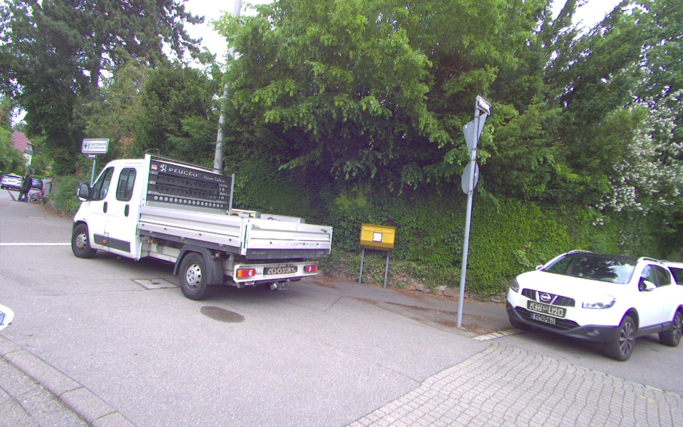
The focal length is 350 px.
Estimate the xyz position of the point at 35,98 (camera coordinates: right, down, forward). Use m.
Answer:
(-13.54, -5.25, 15.42)

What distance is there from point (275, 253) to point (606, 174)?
31.4 feet

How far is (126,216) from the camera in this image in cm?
666

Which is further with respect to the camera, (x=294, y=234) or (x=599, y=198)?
(x=599, y=198)

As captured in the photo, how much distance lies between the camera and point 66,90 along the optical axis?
54.2ft

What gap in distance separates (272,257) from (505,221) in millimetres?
6317

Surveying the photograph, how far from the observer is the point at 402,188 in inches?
356

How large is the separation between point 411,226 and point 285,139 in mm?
3827

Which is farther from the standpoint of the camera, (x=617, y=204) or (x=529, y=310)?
(x=617, y=204)

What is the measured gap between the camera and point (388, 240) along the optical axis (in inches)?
338

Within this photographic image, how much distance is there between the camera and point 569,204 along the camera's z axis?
9.35m

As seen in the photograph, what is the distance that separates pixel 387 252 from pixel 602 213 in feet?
20.9

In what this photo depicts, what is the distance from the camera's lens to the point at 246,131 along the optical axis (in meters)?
9.42

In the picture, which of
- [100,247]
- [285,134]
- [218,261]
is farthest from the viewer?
[285,134]

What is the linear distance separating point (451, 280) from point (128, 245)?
7.28 metres

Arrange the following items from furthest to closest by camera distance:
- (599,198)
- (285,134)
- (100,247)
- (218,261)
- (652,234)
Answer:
(652,234), (599,198), (285,134), (100,247), (218,261)

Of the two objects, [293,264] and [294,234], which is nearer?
[294,234]

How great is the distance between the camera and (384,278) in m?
9.06

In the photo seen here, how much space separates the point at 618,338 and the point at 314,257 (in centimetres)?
484

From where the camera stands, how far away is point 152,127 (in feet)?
34.3

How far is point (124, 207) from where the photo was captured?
671 centimetres

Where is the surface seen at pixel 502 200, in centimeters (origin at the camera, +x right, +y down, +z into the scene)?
(404, -55, 889)

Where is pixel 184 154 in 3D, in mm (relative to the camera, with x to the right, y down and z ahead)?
(-4891, -2019, 10801)
